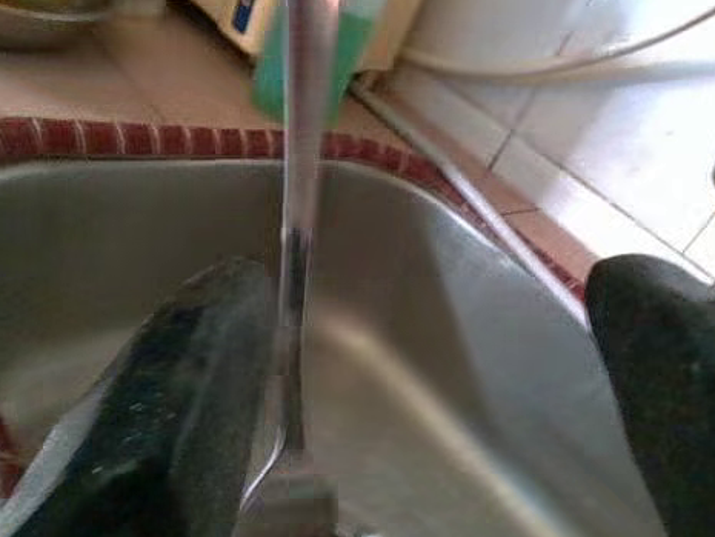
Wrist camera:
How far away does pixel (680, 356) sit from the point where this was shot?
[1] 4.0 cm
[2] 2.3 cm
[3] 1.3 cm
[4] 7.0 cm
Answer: [4]
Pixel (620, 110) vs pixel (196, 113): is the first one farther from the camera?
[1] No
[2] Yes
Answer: [2]
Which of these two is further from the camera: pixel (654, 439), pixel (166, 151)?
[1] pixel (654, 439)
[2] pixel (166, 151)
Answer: [2]
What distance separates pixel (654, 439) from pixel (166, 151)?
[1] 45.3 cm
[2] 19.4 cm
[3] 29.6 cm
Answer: [3]
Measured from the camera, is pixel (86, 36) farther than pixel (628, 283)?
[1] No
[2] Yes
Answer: [2]
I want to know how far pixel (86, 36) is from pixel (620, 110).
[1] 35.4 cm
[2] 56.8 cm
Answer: [1]
